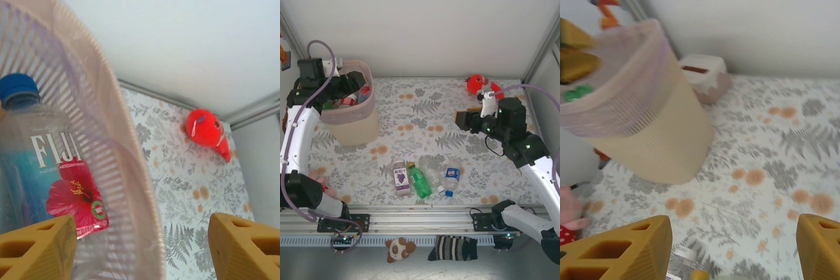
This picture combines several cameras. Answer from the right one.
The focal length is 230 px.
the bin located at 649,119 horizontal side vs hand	left
